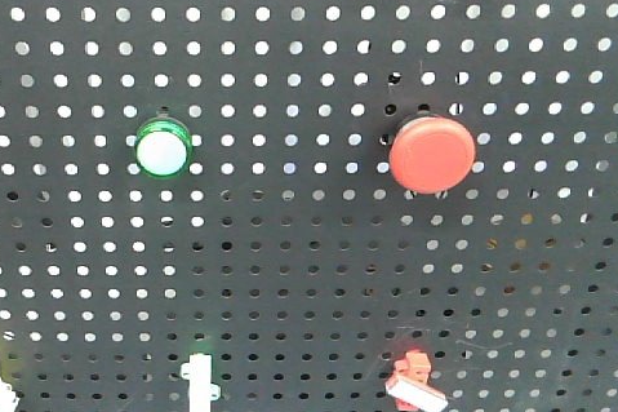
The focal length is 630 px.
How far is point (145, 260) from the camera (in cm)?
34.6
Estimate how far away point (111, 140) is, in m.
0.315
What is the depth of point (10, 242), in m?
0.342
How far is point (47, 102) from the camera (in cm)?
30.4
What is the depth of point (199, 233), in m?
0.339
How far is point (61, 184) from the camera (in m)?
0.324
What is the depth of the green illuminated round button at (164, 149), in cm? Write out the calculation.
Endpoints: (136, 149), (191, 149)
Physical span ≈ 2.6 cm
Span in pixels = 191 − 136 = 55 px
Depth = focal length × physical span / span in pixels = 630 × 2.6 / 55 = 29.8 cm
